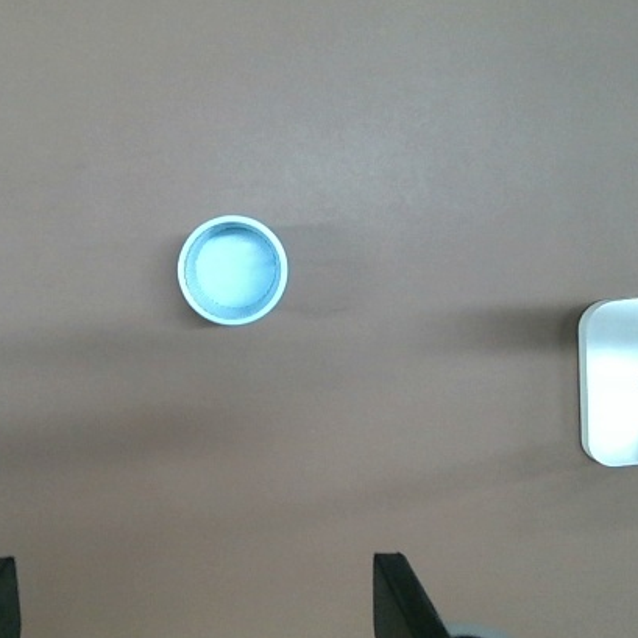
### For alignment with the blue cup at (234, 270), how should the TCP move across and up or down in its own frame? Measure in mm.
The gripper should go 13 mm to the right and 83 mm up.

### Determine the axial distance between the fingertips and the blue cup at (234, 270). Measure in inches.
16.8 in along the approach axis.

